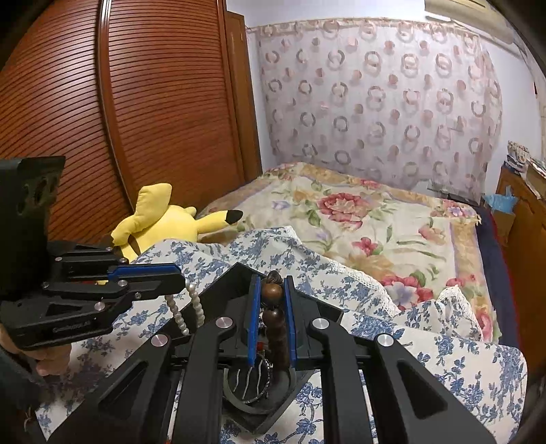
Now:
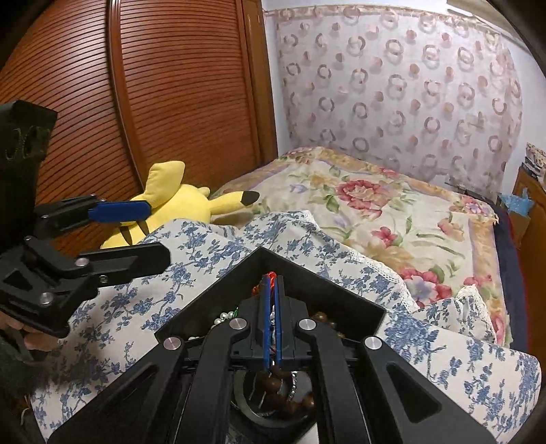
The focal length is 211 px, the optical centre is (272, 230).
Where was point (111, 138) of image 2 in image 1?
[101, 160]
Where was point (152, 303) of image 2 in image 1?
[148, 314]
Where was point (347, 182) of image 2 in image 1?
[328, 195]
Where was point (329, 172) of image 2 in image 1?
[310, 187]
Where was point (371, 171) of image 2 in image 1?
[352, 183]
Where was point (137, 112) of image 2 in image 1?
[126, 134]
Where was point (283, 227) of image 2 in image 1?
[265, 243]
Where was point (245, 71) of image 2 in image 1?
[227, 91]
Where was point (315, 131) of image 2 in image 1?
[297, 146]
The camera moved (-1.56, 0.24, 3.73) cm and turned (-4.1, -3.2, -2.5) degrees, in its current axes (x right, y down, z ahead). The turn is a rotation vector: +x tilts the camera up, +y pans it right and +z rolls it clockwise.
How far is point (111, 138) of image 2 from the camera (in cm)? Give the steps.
Same point in image 1: (101, 160)
Lens distortion: too large to triangulate
Depth ≈ 55.9 cm
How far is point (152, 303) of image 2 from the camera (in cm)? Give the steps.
Same point in image 1: (148, 314)
Lens distortion: too large to triangulate
Depth ≈ 22.1 cm
